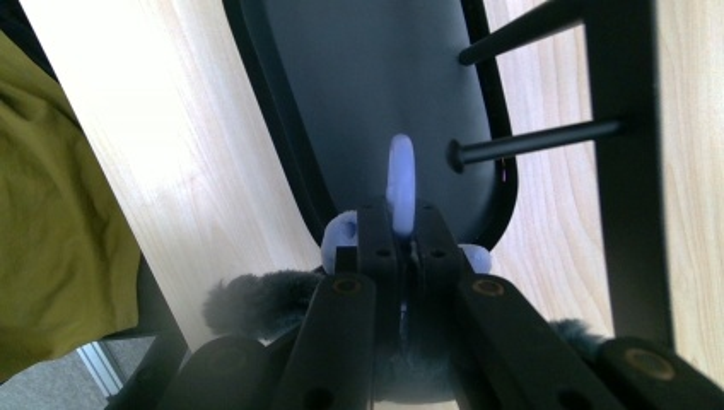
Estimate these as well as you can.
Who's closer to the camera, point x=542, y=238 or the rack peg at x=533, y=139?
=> The rack peg at x=533, y=139.
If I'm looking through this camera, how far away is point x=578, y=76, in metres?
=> Close to 0.256m.
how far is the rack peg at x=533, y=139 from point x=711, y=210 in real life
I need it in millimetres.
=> About 287mm apart.
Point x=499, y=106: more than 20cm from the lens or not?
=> Yes.
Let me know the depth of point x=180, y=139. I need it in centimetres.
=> 28.8cm or so.
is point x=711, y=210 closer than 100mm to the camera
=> No.
